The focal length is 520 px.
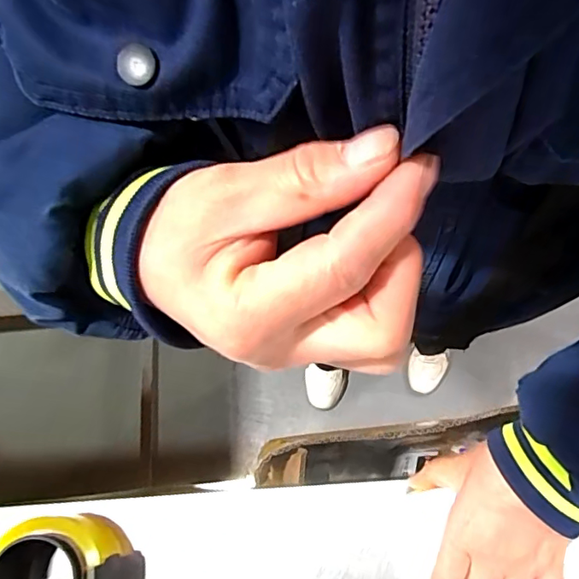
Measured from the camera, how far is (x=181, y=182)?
18.3 cm

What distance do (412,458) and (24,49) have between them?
2.814 feet

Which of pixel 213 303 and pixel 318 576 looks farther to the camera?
pixel 318 576

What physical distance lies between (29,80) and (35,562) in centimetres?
45.6

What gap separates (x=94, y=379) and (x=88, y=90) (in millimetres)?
1269

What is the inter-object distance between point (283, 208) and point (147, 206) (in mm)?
48

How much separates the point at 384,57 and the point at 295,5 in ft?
0.091

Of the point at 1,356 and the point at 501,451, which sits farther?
the point at 1,356

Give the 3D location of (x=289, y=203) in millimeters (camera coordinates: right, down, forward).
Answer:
(1, -26, 169)

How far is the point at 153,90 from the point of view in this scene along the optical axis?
0.618 feet

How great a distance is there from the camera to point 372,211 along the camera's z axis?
6.28 inches

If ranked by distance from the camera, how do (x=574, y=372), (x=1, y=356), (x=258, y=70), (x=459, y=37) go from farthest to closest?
(x=1, y=356), (x=574, y=372), (x=258, y=70), (x=459, y=37)

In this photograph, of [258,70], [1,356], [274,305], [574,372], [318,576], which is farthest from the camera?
[1,356]

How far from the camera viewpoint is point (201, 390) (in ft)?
4.028

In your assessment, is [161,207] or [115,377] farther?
[115,377]

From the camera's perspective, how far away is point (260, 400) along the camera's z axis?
1.278m

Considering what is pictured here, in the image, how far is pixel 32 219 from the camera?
0.625ft

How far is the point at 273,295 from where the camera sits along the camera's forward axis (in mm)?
160

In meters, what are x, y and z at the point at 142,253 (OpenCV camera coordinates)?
(-0.050, -0.011, 0.185)

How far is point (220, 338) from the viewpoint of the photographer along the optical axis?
167 millimetres

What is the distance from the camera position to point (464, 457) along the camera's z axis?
1.065ft

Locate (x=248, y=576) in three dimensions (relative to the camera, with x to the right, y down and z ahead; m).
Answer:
(-0.038, 0.267, 0.459)

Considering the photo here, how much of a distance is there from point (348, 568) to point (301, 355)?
361mm
